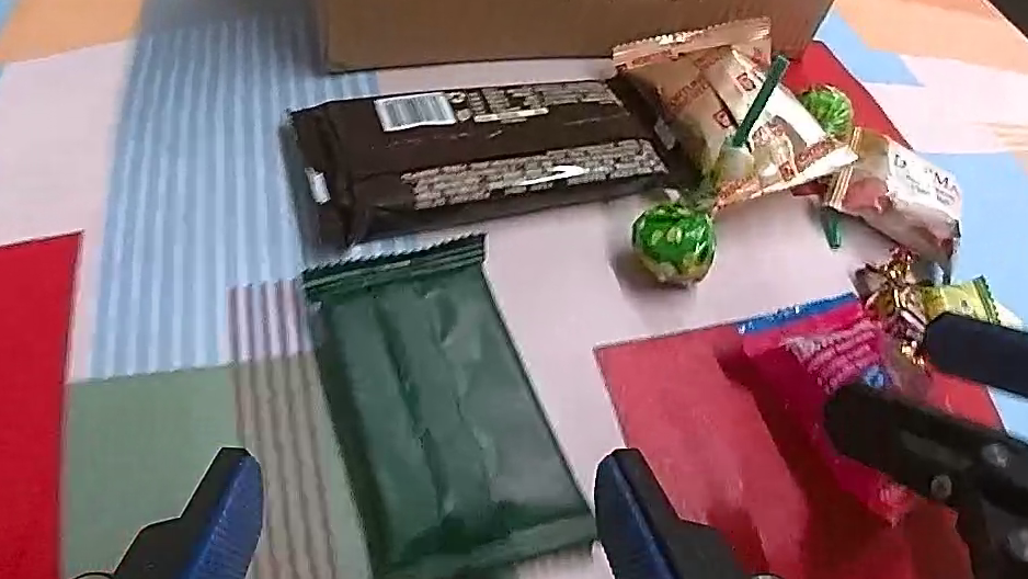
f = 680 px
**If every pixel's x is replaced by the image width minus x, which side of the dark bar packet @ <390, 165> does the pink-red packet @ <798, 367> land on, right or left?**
Left

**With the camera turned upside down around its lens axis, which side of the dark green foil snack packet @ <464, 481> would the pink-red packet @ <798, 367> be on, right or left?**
Left

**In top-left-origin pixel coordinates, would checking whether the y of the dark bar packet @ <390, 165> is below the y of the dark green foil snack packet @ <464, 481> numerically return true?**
Yes

